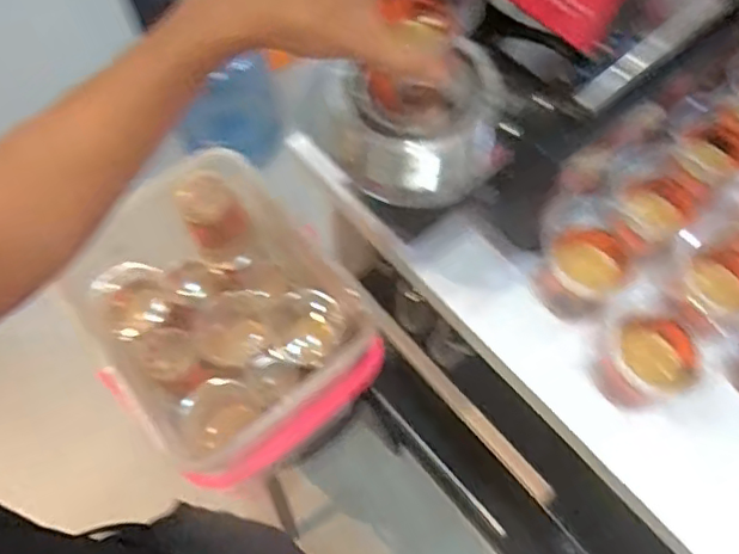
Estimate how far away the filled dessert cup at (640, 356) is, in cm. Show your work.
Edge pixels: (593, 365), (701, 365)
Real size ≈ 9.5 cm
Apparent size = 701 - 593 = 108 px
Focal length ≈ 690 px
Distance from the camera = focal length · real size / apparent size = 690 · 9.5 / 108 = 60.7 cm
